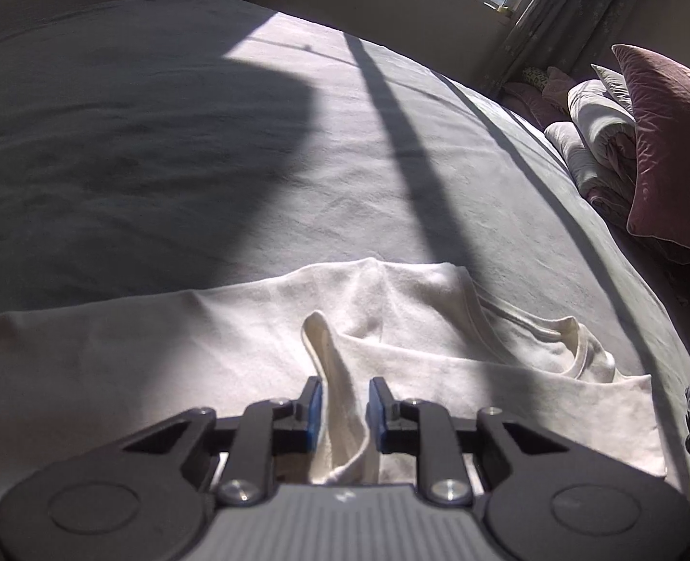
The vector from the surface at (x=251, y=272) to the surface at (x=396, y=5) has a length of 2285mm.
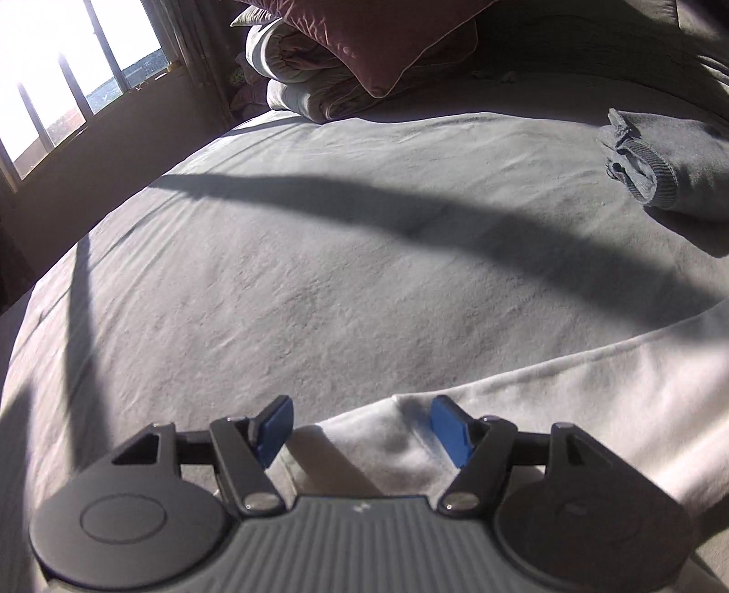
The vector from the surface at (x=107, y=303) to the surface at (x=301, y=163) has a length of 334mm.
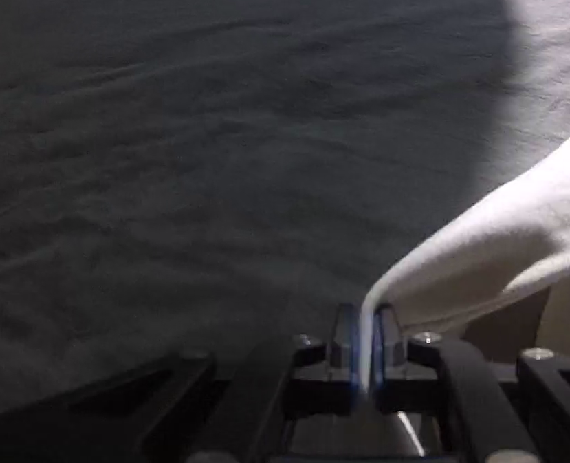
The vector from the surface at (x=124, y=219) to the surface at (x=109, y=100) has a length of 134mm.
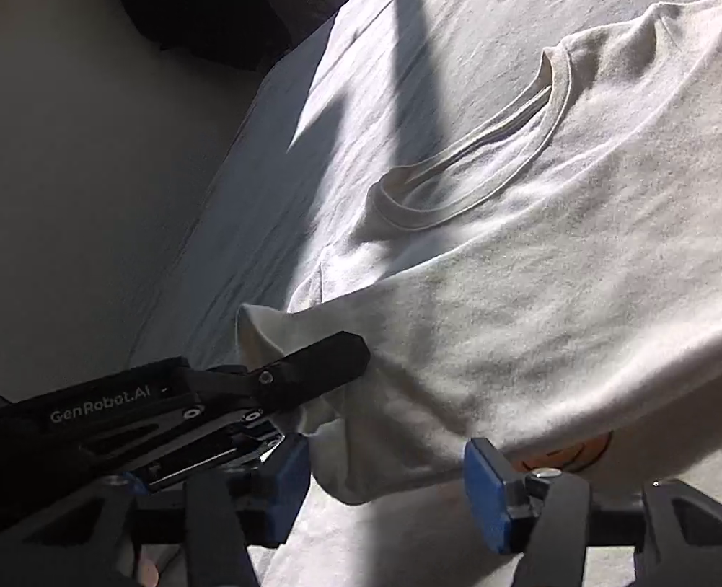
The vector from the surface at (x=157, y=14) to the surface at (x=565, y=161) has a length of 2462mm.
